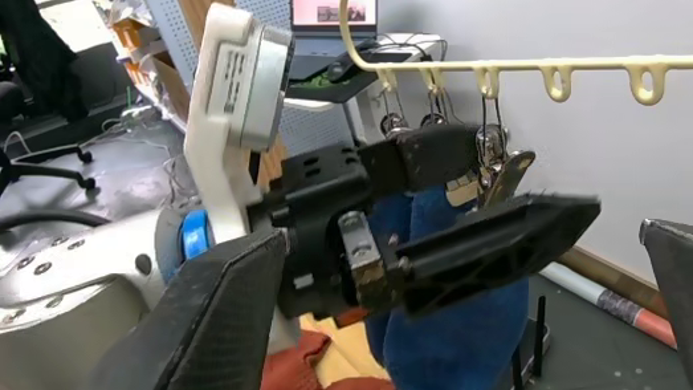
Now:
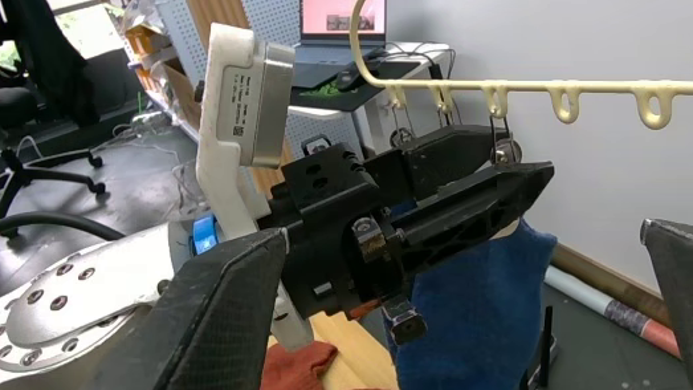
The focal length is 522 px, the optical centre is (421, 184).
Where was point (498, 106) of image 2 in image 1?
[490, 87]
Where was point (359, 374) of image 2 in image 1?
[353, 364]
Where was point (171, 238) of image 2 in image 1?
[160, 220]
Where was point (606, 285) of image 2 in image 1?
[598, 275]
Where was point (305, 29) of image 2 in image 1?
[295, 21]
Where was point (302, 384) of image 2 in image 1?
[295, 373]
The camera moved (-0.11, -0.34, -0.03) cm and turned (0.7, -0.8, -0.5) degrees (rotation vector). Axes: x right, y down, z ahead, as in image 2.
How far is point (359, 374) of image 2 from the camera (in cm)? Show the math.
Match in image 1: (353, 364)
Lens distortion: small
Corrected for the turn = (353, 364) rotated by (-0.7, 0.8, 0.5) degrees = (359, 370)
Parallax in y = 370 - 374 = -4 px, too small to triangulate
Estimated depth ≈ 40.7 cm
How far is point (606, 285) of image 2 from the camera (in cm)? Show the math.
Match in image 1: (598, 275)
Lens distortion: small
Corrected for the turn = (598, 275) rotated by (-0.7, 0.8, 0.5) degrees = (606, 284)
Parallax in y = 284 - 285 = -1 px, too small to triangulate
Estimated depth ≈ 122.8 cm
